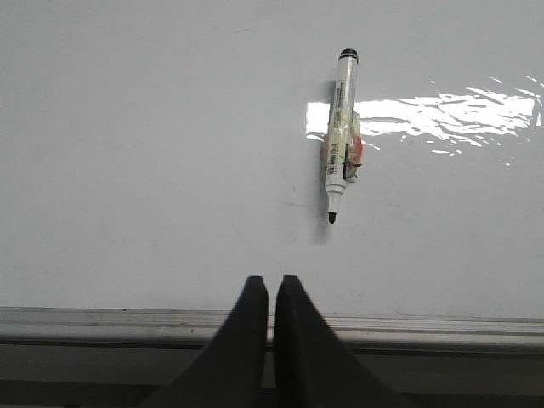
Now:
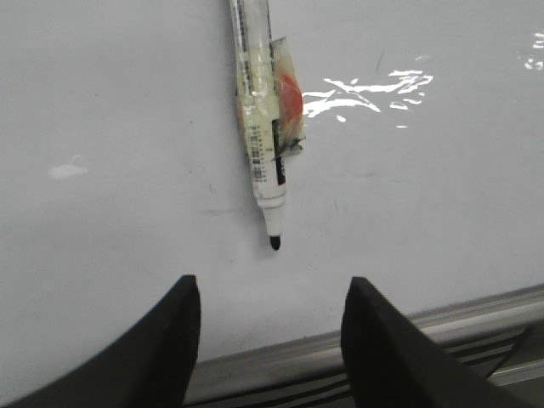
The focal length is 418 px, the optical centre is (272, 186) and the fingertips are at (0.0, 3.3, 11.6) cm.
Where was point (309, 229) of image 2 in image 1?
[352, 231]
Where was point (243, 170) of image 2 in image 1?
[318, 183]
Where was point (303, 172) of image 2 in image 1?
[354, 194]
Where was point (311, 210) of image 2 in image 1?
[356, 219]
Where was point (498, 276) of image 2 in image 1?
[485, 299]
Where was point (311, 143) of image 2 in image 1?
[362, 178]
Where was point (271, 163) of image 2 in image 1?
[341, 164]
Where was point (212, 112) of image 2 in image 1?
[306, 148]
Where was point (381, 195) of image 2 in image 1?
[404, 220]
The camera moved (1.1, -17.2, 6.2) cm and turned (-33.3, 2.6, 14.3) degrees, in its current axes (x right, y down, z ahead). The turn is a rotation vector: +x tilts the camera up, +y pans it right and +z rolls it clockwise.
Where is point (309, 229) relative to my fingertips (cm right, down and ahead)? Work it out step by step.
Same point in image 1: (352, 231)
Lens distortion: small
With the camera's turn undone = (352, 231) rotated by (33.3, -2.6, -14.3) degrees = (317, -48)
Shift in y = -48 - 229 = -277 px
Pixels from centre = -48 - 186 = -234 px
Depth = (focal length * move down - pixels from centre * move ahead) / shift = (418 * (-17.2) - (-234) * 6.2) / (-277) = (-7189.6 - (-1450.8)) / (-277) = -5738.8 / (-277) = 20.7 cm
Right of the camera = (x - centre x) * depth / focal length = (309 - 272) * 20.7 / 418 = 1.8 cm
Down from the camera = (y - centre y) * depth / focal length = (229 - 186) * 20.7 / 418 = 2.1 cm
From the fingertips = (right, down, depth) - fingertips = (1.8, 2.1, 20.7) - (0.0, 3.3, 11.6) = (1.8, -1.2, 9.1) cm
Would closing now pinch that exact spot? no
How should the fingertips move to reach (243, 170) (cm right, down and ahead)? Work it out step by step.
Same point in image 1: (318, 183)
Lens distortion: small
With the camera's turn undone = (318, 183) rotated by (33.3, -2.6, -14.3) degrees = (268, -102)
Shift in y = -102 - 170 = -272 px
Pixels from centre = -102 - 186 = -288 px
Depth = (focal length * move down - pixels from centre * move ahead) / shift = (418 * (-17.2) - (-288) * 6.2) / (-272) = (-7189.6 - (-1785.6)) / (-272) = -5404 / (-272) = 19.9 cm
Right of the camera = (x - centre x) * depth / focal length = (243 - 272) * 19.9 / 418 = -1.4 cm
Down from the camera = (y - centre y) * depth / focal length = (170 - 186) * 19.9 / 418 = -0.8 cm
From the fingertips = (right, down, depth) - fingertips = (-1.4, -0.8, 19.9) - (0.0, 3.3, 11.6) = (-1.4, -4.1, 8.3) cm
Would closing now pinch that exact spot? no
